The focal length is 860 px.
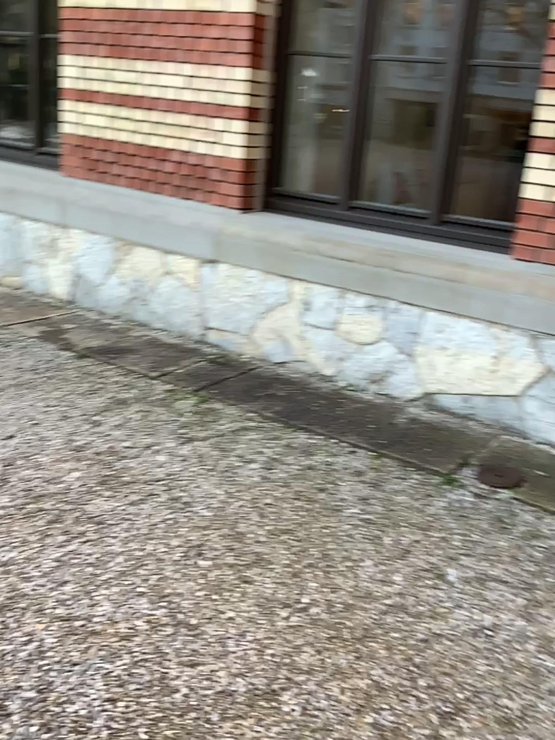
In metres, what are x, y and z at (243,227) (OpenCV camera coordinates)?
(-0.19, -0.83, 5.01)

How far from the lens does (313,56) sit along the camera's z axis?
15.9 ft

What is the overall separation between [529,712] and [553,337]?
7.04 feet

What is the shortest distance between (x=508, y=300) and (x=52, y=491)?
228 cm

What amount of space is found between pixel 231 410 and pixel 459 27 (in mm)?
2253

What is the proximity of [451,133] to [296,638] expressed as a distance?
2.95 metres

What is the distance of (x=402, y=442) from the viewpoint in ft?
13.2

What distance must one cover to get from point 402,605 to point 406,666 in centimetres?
32

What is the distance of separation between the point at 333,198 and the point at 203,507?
7.48ft

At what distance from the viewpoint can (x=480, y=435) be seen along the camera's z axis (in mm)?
4135

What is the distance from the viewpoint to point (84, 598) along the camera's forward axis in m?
2.67

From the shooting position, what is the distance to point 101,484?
3.44 metres

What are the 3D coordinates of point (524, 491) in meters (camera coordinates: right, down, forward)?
(1.06, 0.52, 3.65)

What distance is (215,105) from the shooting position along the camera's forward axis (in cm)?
503

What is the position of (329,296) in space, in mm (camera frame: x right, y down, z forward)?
(287, -406, 4751)

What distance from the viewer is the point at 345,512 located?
11.1 feet

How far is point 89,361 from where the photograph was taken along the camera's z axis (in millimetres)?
4884

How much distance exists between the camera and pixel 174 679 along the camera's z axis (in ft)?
7.65
